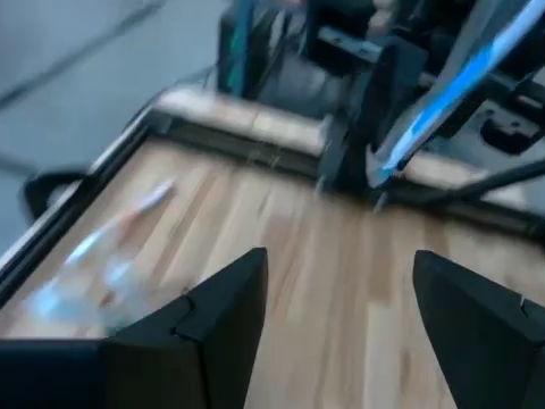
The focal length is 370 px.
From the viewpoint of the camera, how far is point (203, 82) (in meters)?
2.403

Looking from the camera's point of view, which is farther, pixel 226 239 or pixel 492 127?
pixel 226 239

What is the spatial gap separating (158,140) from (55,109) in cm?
165.8

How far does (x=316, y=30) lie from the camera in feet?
0.869

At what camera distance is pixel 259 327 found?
96 mm

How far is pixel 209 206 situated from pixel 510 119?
422 mm

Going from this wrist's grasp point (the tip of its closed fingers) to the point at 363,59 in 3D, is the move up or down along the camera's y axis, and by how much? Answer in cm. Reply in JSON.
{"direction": "up", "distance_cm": 12.6}

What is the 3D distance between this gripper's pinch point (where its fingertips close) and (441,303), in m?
0.031

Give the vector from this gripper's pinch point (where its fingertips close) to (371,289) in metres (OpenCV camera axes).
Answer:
(0.118, 0.098, 0.393)

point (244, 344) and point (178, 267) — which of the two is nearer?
point (244, 344)

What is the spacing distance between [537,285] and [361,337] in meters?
0.327

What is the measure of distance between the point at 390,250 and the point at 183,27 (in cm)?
290.1

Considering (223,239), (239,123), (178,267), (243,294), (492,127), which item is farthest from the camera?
(239,123)

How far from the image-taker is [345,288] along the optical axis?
19.57 inches

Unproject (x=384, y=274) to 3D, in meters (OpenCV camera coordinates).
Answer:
(0.163, 0.102, 0.521)

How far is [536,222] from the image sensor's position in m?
0.617

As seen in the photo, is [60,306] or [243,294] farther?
[60,306]

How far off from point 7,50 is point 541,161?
277.1 centimetres

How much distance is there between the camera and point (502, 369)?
6.2cm

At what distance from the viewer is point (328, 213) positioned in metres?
0.594

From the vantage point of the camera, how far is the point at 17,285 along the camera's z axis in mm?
439

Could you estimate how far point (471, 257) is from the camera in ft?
1.862

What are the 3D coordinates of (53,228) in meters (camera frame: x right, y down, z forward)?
(-0.275, 0.031, 0.491)

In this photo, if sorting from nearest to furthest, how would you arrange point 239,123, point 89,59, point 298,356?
1. point 298,356
2. point 239,123
3. point 89,59

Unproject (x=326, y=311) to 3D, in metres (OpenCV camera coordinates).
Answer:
(0.070, 0.138, 0.468)

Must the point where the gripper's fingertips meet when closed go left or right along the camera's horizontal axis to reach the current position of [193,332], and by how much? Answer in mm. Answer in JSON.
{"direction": "left", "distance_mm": 34}

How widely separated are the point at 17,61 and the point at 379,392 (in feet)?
8.587
